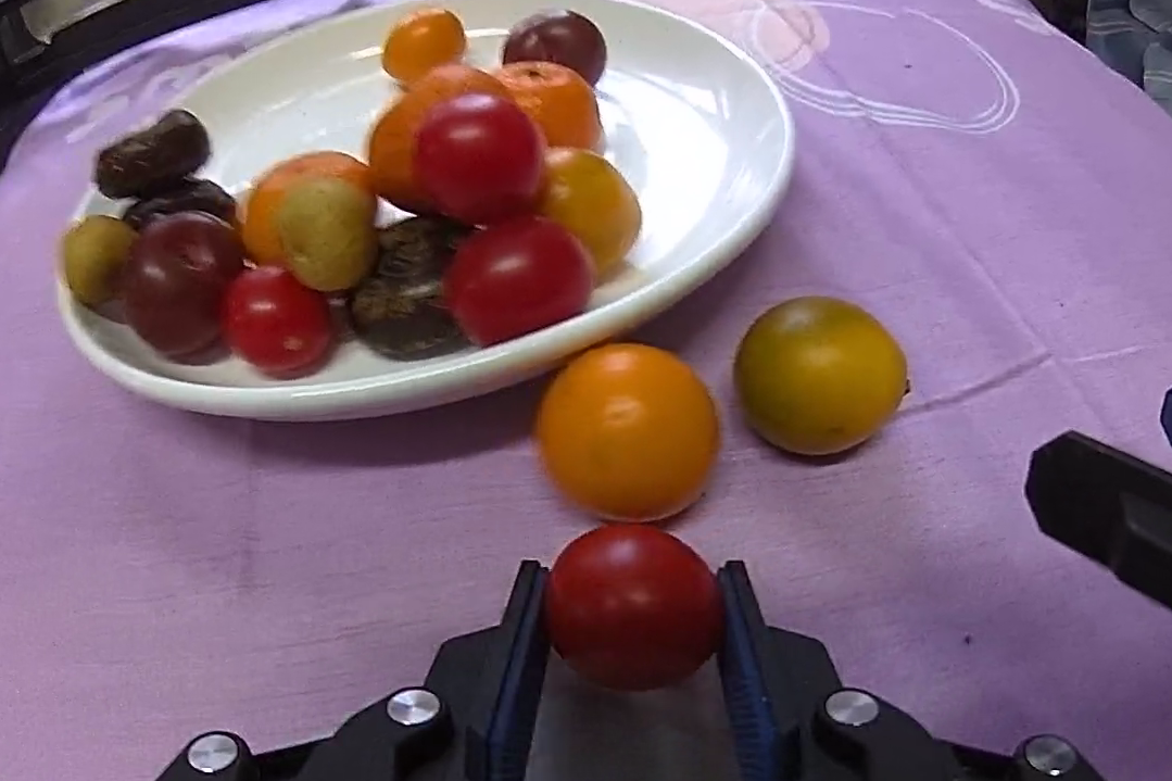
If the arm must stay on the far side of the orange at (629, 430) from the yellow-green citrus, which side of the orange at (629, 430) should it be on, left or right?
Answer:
left
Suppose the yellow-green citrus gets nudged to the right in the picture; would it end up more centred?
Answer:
no
